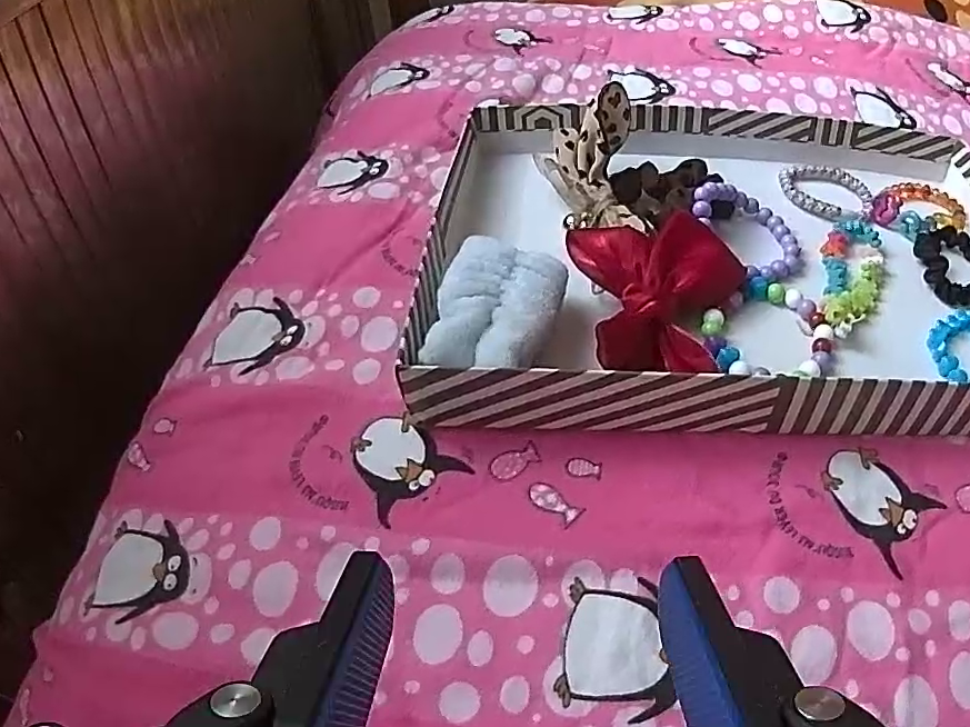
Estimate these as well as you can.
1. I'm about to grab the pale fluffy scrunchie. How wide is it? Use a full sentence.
The breadth of the pale fluffy scrunchie is about 4.6 centimetres.
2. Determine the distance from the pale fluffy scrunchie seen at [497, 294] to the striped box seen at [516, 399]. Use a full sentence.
Measured point to point, the pale fluffy scrunchie seen at [497, 294] and the striped box seen at [516, 399] are 4.5 centimetres apart.
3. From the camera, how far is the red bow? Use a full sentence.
The image puts the red bow at a depth of 29.7 centimetres.
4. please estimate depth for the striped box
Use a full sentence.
Looking through the camera, the striped box is about 26.1 centimetres away.
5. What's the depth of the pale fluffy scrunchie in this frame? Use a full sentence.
In this image, the depth of the pale fluffy scrunchie is roughly 27.3 centimetres.
